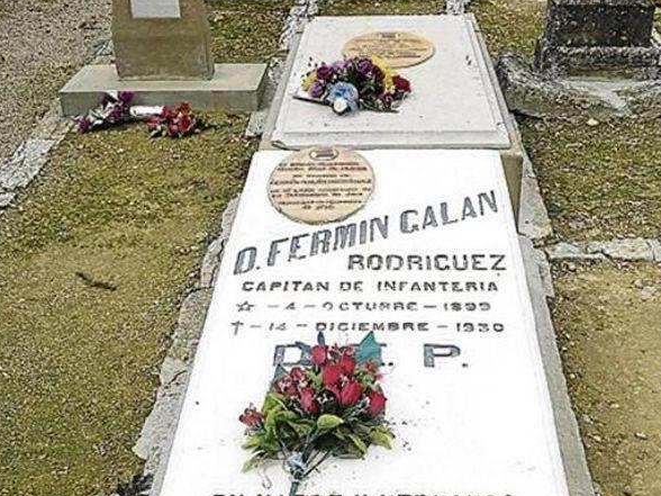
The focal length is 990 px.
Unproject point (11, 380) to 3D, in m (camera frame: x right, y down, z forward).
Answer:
(-1.15, 0.48, 3.65)

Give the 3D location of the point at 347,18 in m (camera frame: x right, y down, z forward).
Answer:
(0.10, -1.32, 5.69)

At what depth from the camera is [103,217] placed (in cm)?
480

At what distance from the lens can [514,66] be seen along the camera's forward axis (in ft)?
19.6

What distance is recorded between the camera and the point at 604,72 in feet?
19.0

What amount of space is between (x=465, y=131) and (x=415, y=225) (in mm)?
889

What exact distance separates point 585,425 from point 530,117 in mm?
2794

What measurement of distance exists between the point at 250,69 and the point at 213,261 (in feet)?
7.25

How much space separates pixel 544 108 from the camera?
560 cm

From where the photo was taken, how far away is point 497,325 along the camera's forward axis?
2.83 metres

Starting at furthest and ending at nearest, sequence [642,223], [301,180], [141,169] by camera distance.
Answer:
[141,169] > [642,223] > [301,180]

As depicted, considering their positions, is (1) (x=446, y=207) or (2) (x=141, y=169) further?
(2) (x=141, y=169)

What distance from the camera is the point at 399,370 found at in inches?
106

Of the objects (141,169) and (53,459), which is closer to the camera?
(53,459)

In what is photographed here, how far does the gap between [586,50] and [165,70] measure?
252 cm

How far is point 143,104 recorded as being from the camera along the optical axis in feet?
19.4

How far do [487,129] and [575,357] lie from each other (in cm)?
107

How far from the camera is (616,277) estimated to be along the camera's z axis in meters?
4.07

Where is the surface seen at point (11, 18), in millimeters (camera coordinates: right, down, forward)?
(-2656, -1915, 8372)

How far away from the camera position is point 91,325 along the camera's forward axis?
3965mm

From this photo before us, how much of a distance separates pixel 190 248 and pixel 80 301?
22.7 inches

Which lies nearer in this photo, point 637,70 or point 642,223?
point 642,223

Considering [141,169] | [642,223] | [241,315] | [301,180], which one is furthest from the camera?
[141,169]
